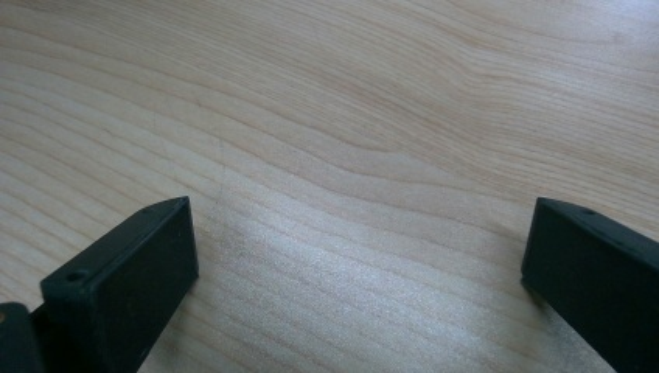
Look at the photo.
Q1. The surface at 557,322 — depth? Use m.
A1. 0.095

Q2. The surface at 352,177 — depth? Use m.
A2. 0.115

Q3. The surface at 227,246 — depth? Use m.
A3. 0.105

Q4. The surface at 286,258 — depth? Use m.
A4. 0.103

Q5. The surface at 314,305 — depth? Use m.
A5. 0.097

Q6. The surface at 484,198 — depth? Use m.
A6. 0.111

